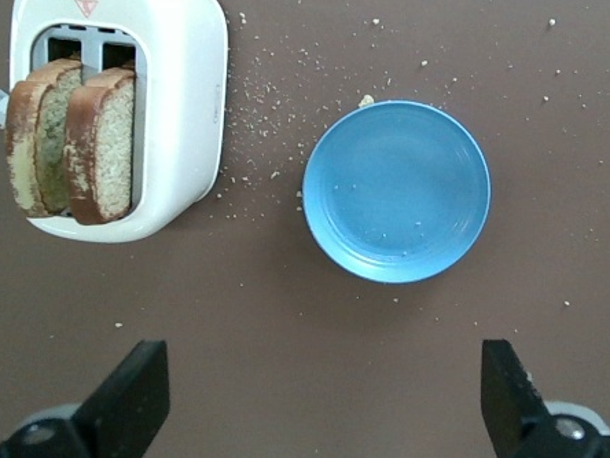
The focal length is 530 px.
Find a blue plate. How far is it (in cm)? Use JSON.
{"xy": [397, 178], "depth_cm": 57.3}
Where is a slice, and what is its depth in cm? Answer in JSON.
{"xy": [98, 151], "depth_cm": 34.9}
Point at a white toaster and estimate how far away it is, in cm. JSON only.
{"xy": [113, 13], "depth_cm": 39.0}
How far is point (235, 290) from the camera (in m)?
0.599
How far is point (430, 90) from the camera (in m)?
0.563
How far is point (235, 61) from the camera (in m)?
0.555
